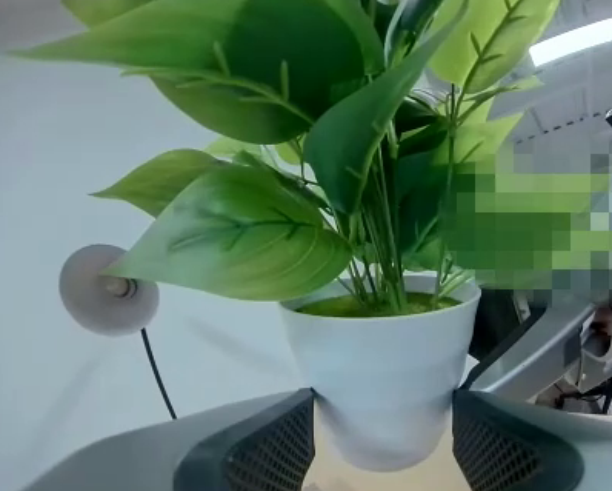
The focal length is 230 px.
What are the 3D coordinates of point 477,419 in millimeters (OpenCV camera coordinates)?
(53, 57, 48)

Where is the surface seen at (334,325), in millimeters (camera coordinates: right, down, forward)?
(8, 25, 70)

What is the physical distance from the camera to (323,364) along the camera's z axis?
3.02 inches

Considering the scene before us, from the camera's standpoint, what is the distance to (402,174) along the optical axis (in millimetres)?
84

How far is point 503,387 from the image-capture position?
6.4 cm

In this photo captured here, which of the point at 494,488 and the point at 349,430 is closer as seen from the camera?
the point at 494,488

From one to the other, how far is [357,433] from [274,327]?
695 millimetres

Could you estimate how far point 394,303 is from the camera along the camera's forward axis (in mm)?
87

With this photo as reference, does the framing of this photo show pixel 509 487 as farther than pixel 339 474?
No

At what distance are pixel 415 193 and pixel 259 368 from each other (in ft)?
2.429

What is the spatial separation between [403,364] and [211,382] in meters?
0.723

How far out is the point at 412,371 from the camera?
0.064 meters

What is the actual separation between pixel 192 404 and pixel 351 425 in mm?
709

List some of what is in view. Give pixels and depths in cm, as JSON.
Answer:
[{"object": "white pot", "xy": [382, 373], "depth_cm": 6.6}]

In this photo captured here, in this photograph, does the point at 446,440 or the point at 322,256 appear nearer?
the point at 322,256

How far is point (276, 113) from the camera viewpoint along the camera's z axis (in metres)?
0.083

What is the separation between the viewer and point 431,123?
0.268ft

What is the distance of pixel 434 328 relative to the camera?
6.1 cm
